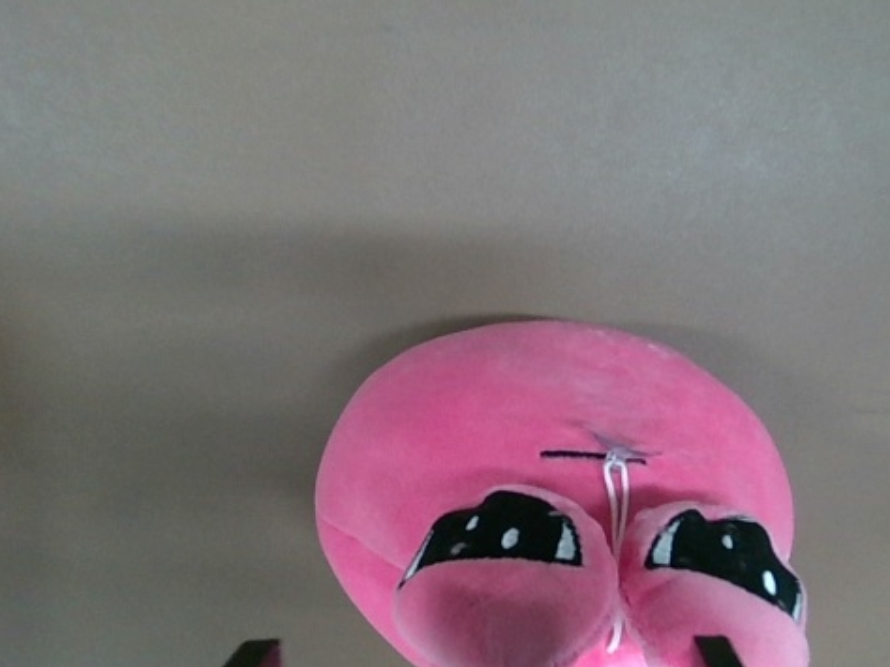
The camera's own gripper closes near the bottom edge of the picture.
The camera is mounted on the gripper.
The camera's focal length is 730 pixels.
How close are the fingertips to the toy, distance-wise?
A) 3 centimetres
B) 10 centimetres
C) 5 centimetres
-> C)
